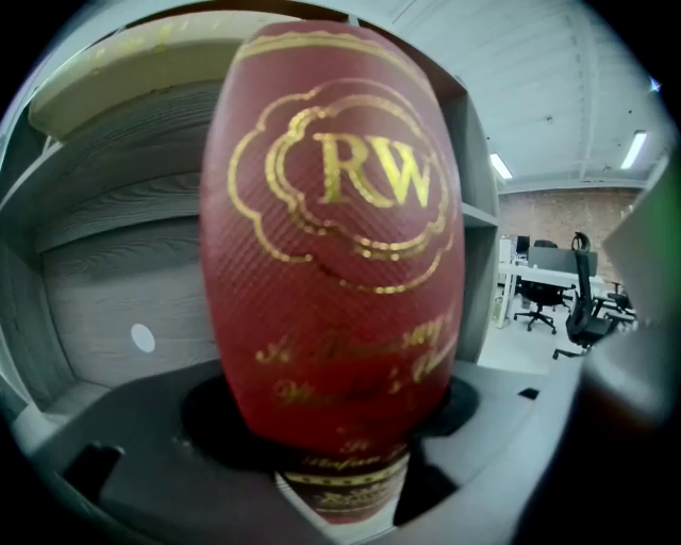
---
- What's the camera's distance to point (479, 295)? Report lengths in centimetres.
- Maybe 22.7 cm.
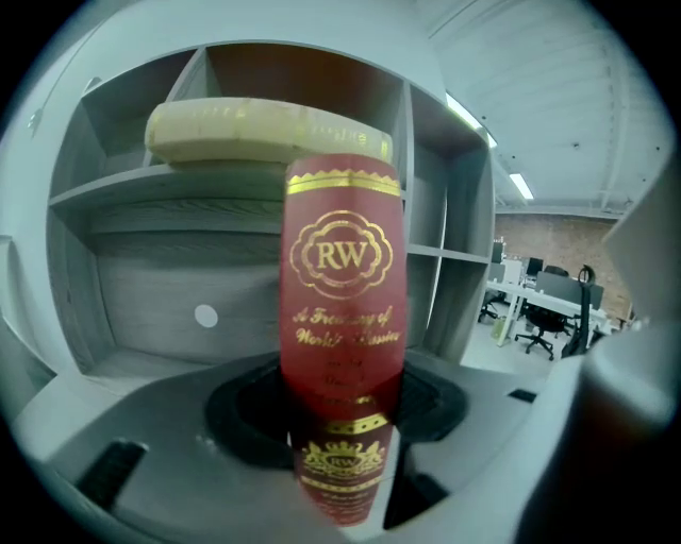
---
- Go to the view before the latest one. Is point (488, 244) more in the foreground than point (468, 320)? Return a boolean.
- True
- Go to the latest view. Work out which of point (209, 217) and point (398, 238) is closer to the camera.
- Point (398, 238) is closest.
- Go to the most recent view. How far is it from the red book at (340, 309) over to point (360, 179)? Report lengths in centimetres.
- The distance is about 5.2 cm.
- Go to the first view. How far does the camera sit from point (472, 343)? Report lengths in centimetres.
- That's 23.7 cm.
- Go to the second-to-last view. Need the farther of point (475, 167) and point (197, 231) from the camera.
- Farther: point (475, 167)
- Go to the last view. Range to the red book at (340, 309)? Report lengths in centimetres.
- 5.8 cm, roughly.
